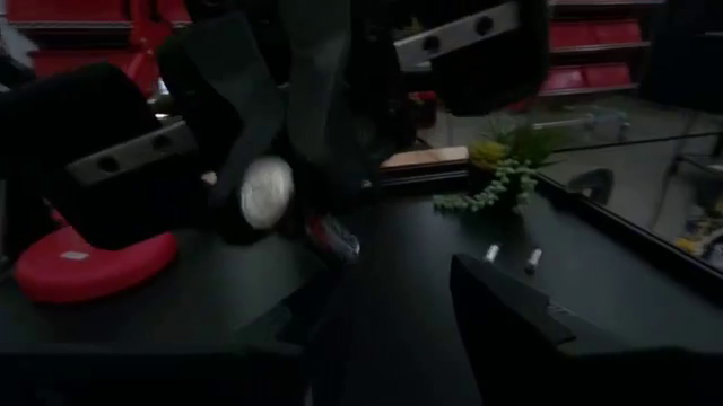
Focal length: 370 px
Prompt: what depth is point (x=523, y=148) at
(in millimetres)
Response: 520 mm

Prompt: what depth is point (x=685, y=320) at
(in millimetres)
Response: 344 mm

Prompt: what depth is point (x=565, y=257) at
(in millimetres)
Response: 433 mm

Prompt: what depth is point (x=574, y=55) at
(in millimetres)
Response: 2964 mm

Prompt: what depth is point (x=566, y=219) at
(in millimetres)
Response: 515 mm

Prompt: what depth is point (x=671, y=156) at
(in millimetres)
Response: 2969 mm

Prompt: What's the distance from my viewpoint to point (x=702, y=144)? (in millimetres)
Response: 2927 mm

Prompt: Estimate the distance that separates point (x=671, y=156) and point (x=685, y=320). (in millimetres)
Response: 3460 mm

